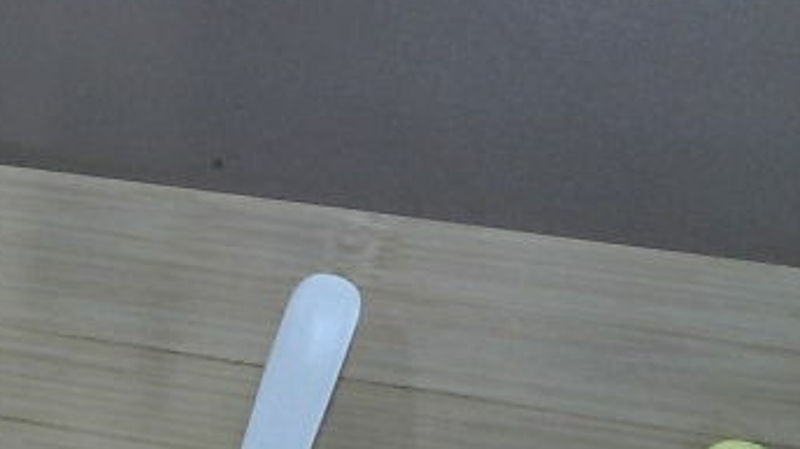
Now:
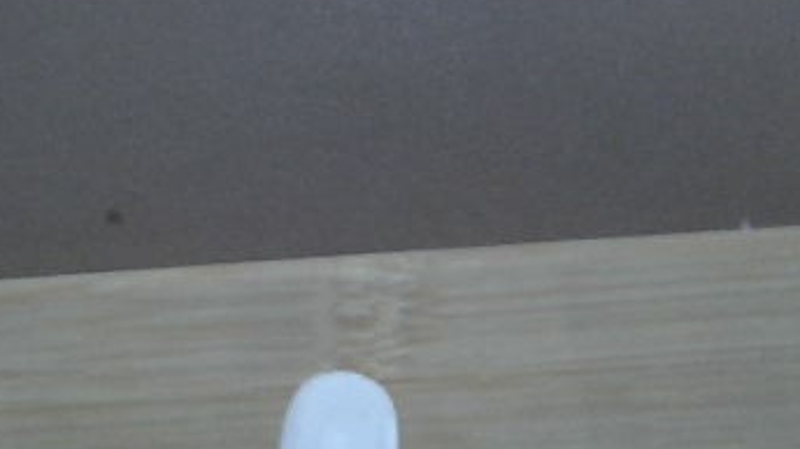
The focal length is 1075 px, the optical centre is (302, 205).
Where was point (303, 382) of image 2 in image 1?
[309, 276]
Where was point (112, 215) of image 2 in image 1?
[216, 163]
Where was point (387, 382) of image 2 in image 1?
[361, 288]
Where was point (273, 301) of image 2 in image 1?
[302, 226]
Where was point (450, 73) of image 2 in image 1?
[444, 116]
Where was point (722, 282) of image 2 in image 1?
[579, 270]
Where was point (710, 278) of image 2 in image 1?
[572, 266]
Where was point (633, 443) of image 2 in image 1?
[504, 356]
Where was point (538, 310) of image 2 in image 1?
[462, 264]
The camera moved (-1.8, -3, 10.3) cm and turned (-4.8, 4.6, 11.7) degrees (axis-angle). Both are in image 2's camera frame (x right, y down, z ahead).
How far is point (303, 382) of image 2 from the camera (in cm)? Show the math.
Same point in image 1: (309, 276)
Lens distortion: small
Without the rotation = (309, 276) rotated by (4.8, -4.6, -11.7) degrees = (228, 192)
Parallax in y = 192 - 382 = -190 px
Pixels from centre = 192 - 205 = -13 px
Depth = (focal length * move down - pixels from centre * move ahead) / parallax = (1075 * (-3) - (-13) * 10.3) / (-190) = (-3225 - (-133.9)) / (-190) = -3091.1 / (-190) = 16.3 cm
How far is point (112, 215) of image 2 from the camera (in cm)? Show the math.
Same point in image 1: (216, 163)
Lens distortion: small
Without the rotation = (216, 163) rotated by (4.8, -4.6, -11.7) degrees = (112, 100)
Parallax in y = 100 - 215 = -115 px
Pixels from centre = 100 - 205 = -105 px
Depth = (focal length * move down - pixels from centre * move ahead) / parallax = (1075 * (-3) - (-105) * 10.3) / (-115) = (-3225 - (-1081.5)) / (-115) = -2143.5 / (-115) = 18.6 cm
